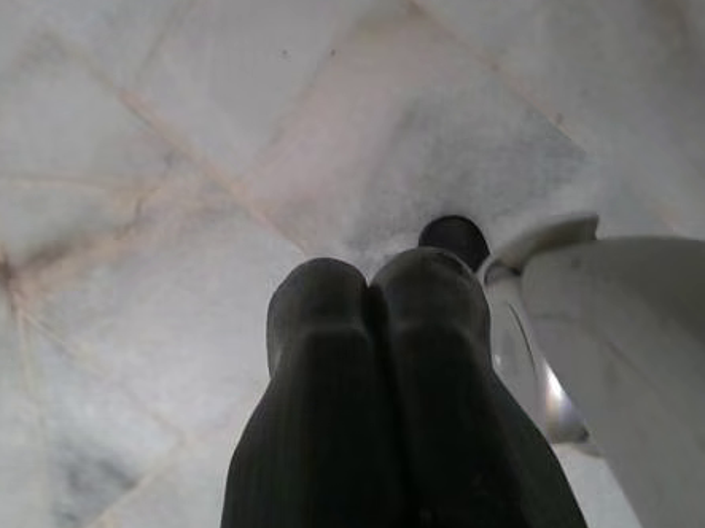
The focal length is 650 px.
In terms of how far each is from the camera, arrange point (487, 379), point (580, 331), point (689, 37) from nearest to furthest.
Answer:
point (487, 379), point (580, 331), point (689, 37)

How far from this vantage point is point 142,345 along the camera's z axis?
0.64 meters

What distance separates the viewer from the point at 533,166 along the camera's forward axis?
608 mm

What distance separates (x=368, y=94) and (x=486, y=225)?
16.4cm

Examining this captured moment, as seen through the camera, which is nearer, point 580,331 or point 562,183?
point 580,331

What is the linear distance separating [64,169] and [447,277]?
62.4cm

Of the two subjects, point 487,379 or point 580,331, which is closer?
point 487,379

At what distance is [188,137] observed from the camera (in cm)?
61.8

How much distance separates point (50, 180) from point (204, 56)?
0.20m

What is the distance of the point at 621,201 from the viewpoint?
60.9cm

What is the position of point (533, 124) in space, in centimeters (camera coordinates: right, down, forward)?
(16.6, -12.8, 60.5)

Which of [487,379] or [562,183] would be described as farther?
[562,183]

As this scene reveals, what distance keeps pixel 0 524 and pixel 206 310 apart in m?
0.33

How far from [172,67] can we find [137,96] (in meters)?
0.04

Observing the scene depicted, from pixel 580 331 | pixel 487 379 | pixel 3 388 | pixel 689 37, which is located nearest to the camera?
pixel 487 379

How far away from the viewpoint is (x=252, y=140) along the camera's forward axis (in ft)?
2.02

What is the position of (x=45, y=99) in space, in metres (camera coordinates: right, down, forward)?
(-0.301, -0.161, 0.621)

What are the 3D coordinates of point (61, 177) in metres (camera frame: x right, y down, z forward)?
(-0.288, -0.086, 0.628)

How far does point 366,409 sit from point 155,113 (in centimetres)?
60.6

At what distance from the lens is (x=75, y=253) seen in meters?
0.64

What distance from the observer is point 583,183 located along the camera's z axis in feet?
2.00

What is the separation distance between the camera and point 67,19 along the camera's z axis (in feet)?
2.01

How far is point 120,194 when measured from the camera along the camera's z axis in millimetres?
627
